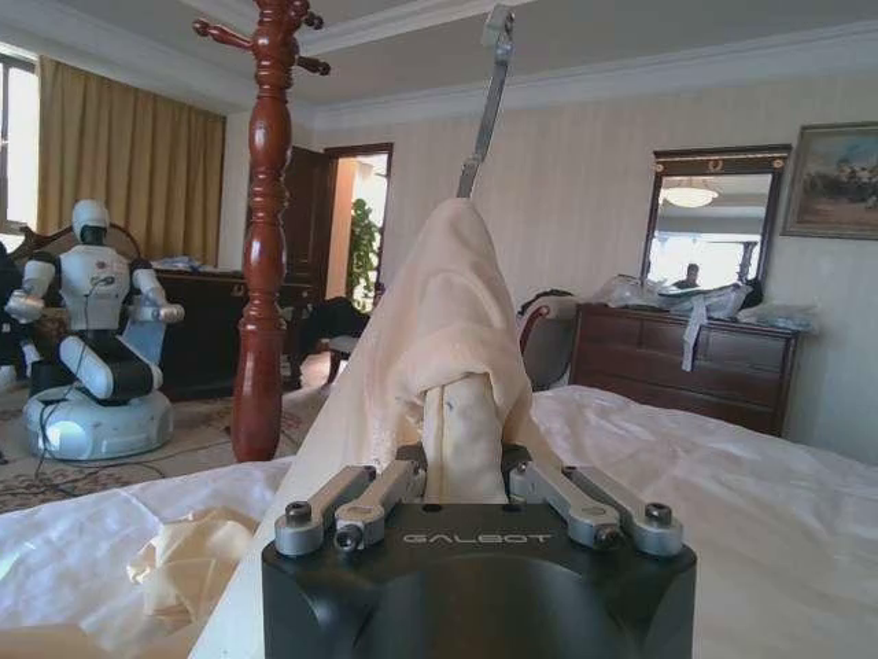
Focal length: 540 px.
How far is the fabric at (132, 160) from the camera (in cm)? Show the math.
True size ≈ 153.1 cm
Endpoints: (40, 151), (220, 170)
Apparent size = √((220 − 40)² + (170 − 151)²) = 181 px
Distance from the camera = focal length × true size ÷ apparent size = 540 × 153.1 ÷ 181 = 456.8 cm
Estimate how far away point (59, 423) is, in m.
2.226
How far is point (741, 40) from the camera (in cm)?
311.2
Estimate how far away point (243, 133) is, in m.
5.166
